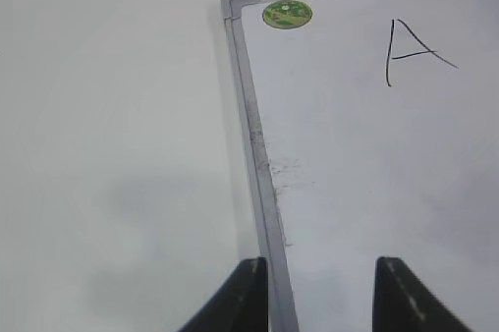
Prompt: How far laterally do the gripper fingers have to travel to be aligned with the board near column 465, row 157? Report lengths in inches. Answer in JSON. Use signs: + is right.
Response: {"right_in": 4.8}

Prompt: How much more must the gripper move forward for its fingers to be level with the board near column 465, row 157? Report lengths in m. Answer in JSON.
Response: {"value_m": 0.276}

